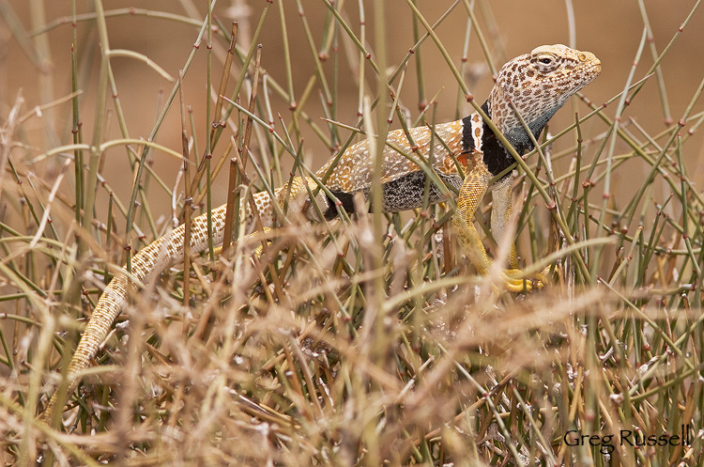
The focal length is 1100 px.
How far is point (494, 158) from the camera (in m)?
0.328
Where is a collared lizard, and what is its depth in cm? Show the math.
Location: (398, 179)
Edges: (41, 416), (597, 74)
Size in pixels = √((597 - 41)² + (416 - 74)²) = 653 px
Physical size ≈ 19.5 cm
Distance = focal length · physical size / size in pixels = 1100 · 19.5 / 653 = 32.8 cm
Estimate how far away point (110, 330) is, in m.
0.300
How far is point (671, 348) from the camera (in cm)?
27.2
